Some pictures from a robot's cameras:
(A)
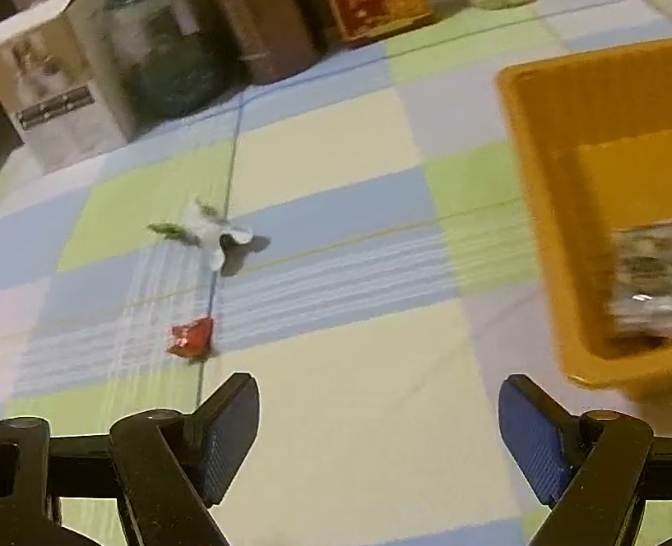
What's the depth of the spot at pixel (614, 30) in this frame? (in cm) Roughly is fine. 53
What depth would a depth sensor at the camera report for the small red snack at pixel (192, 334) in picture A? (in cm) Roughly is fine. 40
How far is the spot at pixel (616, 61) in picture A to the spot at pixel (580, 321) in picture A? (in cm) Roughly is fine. 23
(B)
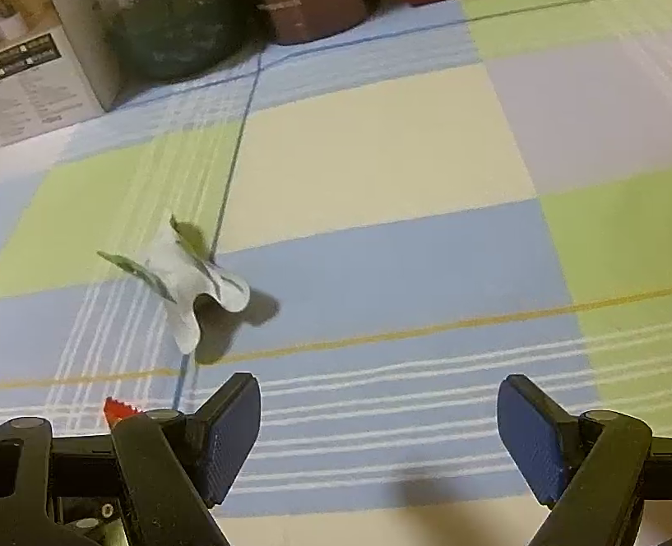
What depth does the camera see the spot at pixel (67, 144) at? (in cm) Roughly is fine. 48
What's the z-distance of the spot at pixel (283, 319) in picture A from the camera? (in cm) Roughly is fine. 40
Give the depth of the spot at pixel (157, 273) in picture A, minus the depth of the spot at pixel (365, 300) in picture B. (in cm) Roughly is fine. 22
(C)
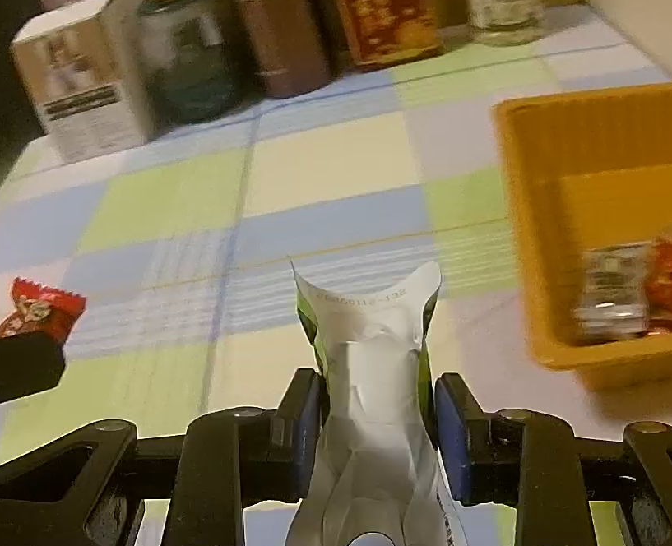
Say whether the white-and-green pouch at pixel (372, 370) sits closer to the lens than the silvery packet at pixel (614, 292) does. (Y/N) Y
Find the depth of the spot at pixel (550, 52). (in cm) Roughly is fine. 65
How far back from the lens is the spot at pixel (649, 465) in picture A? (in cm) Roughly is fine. 8
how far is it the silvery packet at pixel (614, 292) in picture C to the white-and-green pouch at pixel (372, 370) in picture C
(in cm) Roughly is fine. 25
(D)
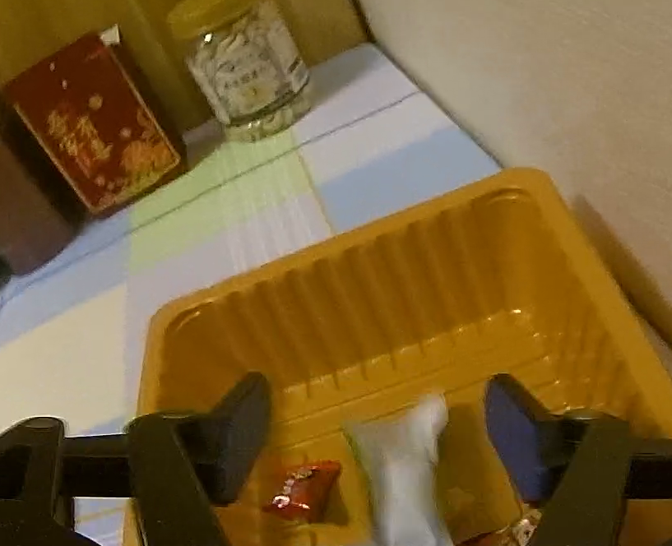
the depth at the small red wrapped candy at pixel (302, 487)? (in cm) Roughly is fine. 27
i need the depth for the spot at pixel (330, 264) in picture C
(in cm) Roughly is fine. 47
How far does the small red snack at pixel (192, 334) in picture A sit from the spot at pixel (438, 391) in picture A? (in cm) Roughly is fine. 17
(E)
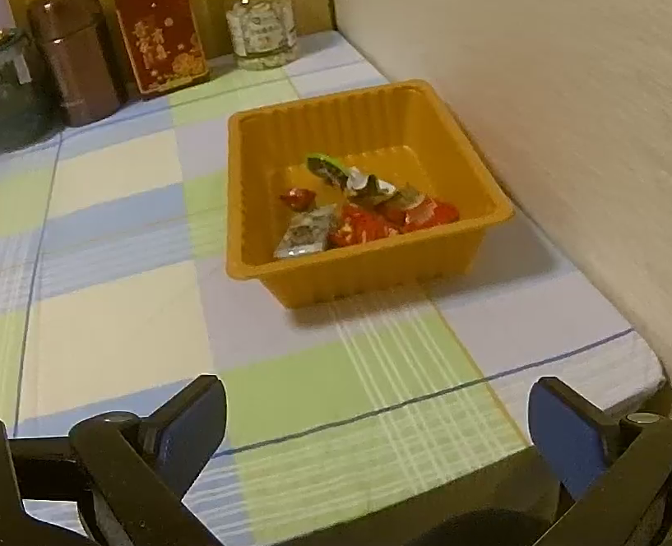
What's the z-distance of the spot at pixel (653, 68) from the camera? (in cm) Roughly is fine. 32
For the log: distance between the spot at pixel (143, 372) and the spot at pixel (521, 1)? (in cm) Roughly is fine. 41
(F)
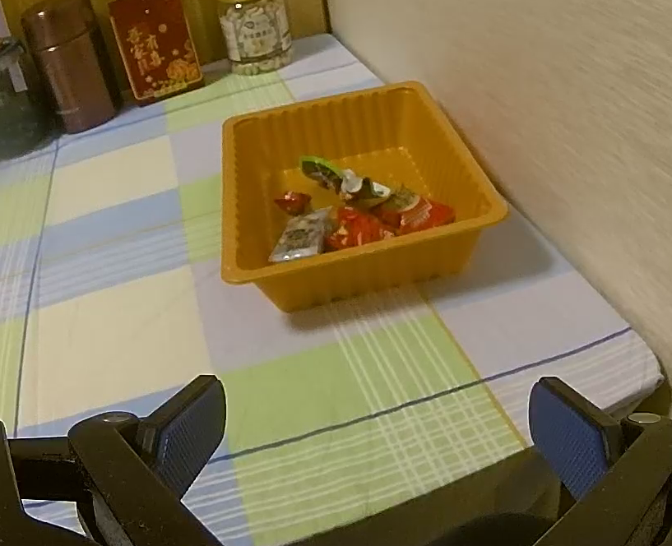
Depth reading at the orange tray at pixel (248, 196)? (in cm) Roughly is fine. 55
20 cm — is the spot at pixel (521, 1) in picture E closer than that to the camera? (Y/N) N
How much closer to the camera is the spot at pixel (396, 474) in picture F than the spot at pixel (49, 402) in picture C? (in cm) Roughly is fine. 7
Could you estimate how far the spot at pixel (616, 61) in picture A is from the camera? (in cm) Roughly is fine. 38
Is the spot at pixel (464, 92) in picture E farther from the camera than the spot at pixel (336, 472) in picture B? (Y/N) Y
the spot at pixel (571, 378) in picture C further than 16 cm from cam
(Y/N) Y
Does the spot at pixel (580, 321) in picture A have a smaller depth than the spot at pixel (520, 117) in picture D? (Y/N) Y
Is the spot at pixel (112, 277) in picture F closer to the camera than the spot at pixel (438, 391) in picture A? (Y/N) N
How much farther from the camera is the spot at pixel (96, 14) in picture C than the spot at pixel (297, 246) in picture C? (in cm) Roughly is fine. 12
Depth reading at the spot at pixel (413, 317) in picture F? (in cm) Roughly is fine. 46
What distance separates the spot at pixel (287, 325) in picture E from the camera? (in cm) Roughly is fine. 48
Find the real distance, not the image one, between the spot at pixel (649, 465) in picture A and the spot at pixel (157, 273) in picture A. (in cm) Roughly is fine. 45
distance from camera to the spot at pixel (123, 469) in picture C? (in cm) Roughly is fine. 8
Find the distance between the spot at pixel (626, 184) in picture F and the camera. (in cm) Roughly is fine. 38
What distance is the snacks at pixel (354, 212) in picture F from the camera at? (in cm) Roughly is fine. 54
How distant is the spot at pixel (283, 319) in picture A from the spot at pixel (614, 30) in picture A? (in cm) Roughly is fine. 43
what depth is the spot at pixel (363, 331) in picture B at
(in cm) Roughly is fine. 26
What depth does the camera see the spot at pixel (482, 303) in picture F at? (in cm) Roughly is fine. 46
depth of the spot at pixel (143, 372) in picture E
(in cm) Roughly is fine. 46
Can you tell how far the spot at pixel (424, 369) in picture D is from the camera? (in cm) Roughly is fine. 30
